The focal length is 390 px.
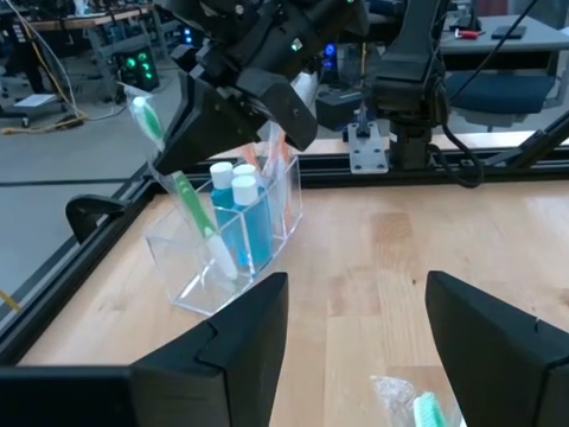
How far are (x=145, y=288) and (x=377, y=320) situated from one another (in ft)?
0.745

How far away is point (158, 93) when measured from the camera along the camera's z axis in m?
4.244

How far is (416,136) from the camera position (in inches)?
19.09

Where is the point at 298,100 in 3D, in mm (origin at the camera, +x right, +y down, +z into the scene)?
(9, -70, 237)

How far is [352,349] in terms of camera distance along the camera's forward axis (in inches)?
11.70

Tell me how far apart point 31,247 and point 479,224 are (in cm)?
222.8

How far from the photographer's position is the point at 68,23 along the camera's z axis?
3639mm

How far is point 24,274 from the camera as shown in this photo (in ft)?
6.106

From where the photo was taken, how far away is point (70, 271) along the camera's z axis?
0.396 meters

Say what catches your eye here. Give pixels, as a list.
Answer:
- clear plastic holder (235, 239)

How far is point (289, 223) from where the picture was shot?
0.447 meters

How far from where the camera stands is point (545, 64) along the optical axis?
0.915 metres

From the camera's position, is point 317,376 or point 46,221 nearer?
point 317,376

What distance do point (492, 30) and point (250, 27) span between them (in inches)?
43.12

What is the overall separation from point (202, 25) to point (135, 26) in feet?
16.982

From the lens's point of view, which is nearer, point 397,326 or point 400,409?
point 400,409

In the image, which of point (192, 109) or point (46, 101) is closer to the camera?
point (192, 109)

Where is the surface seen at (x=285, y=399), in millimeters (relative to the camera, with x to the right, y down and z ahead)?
(1, 131, 269)
